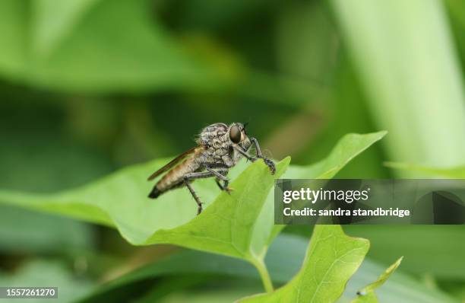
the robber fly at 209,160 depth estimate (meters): 0.127
